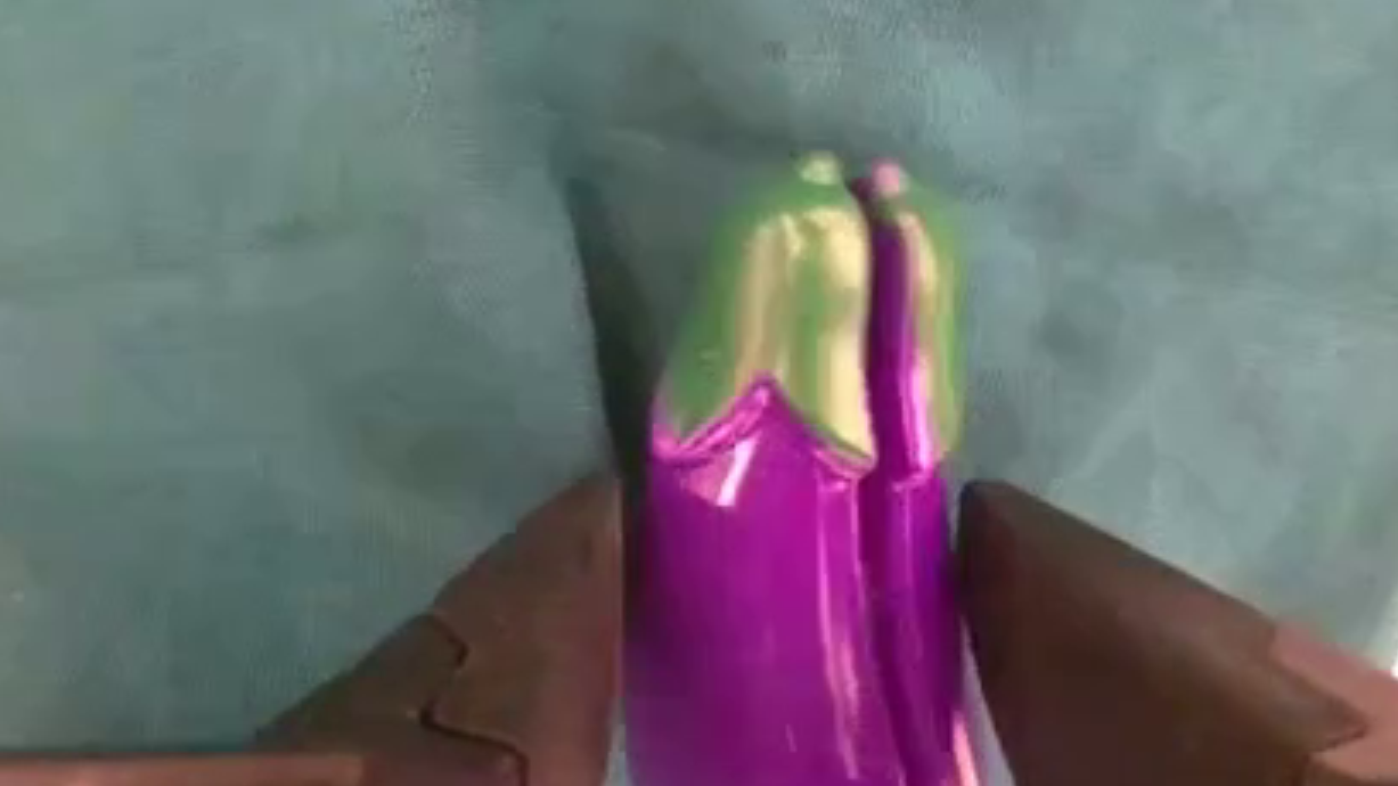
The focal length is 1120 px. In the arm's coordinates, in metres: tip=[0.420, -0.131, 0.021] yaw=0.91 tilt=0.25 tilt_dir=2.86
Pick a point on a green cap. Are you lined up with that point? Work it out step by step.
Green cap: at (794, 322)
Going straight down, the gripper lands at: (778, 529)
Offset right in the picture ≈ 0.001 m
Offset up in the picture ≈ 0.021 m
Picture right, in the arm's axes = (cos(yaw), sin(yaw)) = (cos(0.91), sin(0.91)) = (0.614, 0.790)
Picture up, in the arm's axes = (-sin(yaw), cos(yaw)) = (-0.790, 0.614)
Move = offset right × picture right + offset up × picture up = 0.001 × (0.614, 0.790) + 0.021 × (-0.790, 0.614) = (-0.016, 0.014) m
Goal = tip + move = (0.420, -0.131) + (-0.016, 0.014) = (0.404, -0.117) m
Length of the move = √((-0.016)² + 0.014²) = 0.021 m
Lined up (within 0.02 m)? 0.021 ≥ 0.02, so no
